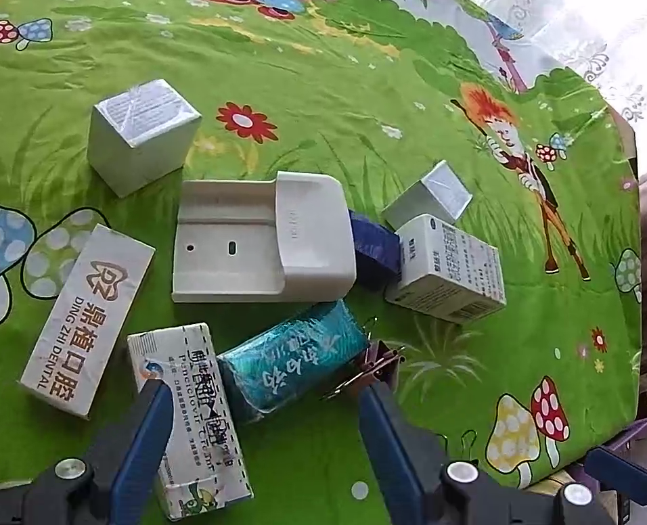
Input: Which is closer: point (133, 311), point (562, 161)?
Output: point (133, 311)
Input: If you measured from the camera, would point (455, 344) or point (116, 162) be closer?
Output: point (116, 162)
Input: Seen from the camera, which is farther off, point (182, 509) or point (132, 99)?
Output: point (132, 99)
Input: What's the z-distance of point (231, 486) from the camera?
Output: 139 mm
Input: Roughly how far is point (562, 161) from point (182, 509) in the actual scene?
Output: 559 mm
Input: Estimate the true distance between point (455, 344) and point (116, 162).
Output: 226 mm
